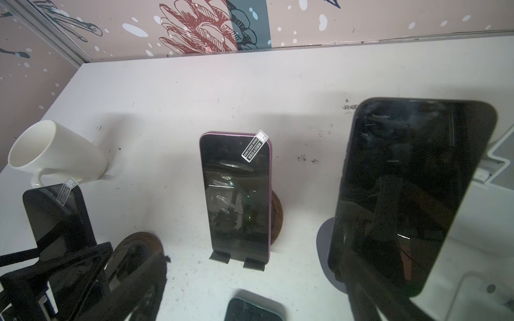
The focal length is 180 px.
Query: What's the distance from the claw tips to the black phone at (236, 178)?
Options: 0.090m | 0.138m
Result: 0.090m
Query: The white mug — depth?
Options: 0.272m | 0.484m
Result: 0.272m
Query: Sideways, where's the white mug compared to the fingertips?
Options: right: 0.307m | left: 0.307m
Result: left: 0.307m
